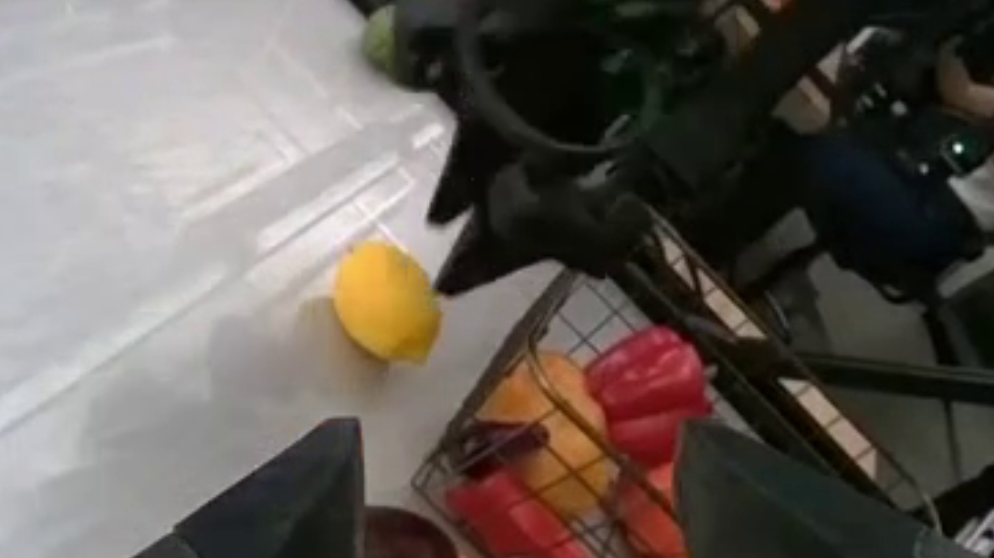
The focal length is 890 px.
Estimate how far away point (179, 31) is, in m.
0.562
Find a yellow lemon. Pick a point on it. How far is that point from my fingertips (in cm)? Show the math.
Where the fingertips would meet: at (520, 464), depth ≈ 11.0 cm
Yellow lemon: at (384, 296), depth ≈ 47.2 cm
Forward = object depth - fingertip depth = 47.2 - 11.0 = 36.2 cm
Right of the fingertips ≈ -3.8 cm
Down from the fingertips ≈ -2.6 cm
Total distance = sqrt(forward^2 + right^2 + down^2) = sqrt(36.2^2 + (-3.8)^2 + (-2.6)^2) = 36.5 cm
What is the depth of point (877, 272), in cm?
237.4
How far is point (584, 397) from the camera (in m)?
0.481
